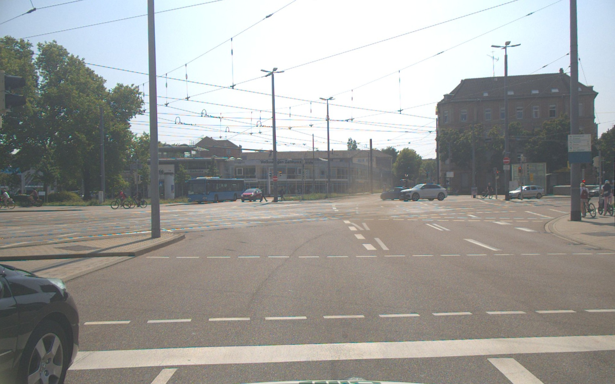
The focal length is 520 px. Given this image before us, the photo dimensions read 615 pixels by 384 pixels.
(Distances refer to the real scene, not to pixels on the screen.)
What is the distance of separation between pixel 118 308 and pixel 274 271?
11.5 ft

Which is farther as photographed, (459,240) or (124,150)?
(124,150)

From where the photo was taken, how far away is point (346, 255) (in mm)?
12318

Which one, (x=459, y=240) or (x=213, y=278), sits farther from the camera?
(x=459, y=240)

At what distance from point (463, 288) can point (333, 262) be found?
3.54 meters

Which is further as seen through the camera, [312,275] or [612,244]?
[612,244]

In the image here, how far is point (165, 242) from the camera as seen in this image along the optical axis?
1391 cm

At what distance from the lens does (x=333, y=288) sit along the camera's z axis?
8.10 m

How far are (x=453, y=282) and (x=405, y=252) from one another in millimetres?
4134

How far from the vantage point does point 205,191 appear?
6176 cm

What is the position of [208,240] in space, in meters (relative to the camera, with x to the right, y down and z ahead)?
(-3.20, 1.49, 15.82)

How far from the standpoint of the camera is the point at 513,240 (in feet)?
52.6

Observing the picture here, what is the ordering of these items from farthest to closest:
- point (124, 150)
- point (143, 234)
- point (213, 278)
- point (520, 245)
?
point (124, 150) > point (143, 234) > point (520, 245) > point (213, 278)

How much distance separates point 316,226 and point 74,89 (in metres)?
53.7

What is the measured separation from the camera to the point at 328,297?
7481mm

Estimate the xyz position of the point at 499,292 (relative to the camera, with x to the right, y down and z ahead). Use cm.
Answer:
(284, 150, 784)

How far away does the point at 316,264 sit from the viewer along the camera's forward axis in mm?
10821

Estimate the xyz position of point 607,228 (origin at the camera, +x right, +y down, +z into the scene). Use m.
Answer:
(10.87, 1.37, 19.07)

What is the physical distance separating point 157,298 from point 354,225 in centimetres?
1432

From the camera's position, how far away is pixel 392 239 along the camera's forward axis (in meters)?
16.2

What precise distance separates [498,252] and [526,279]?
13.6 feet

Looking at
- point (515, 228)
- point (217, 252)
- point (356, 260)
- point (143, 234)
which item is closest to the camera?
point (356, 260)

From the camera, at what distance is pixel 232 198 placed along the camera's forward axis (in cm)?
6865
